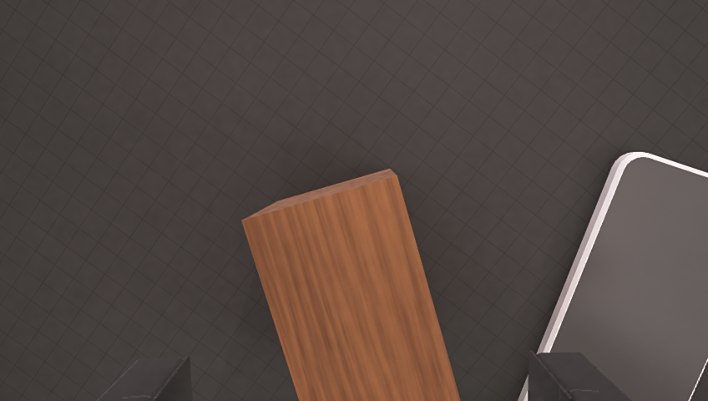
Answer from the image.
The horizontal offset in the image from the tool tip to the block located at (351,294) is 3 mm left.
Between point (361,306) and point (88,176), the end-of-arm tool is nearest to point (361,306).
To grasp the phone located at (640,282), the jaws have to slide right.
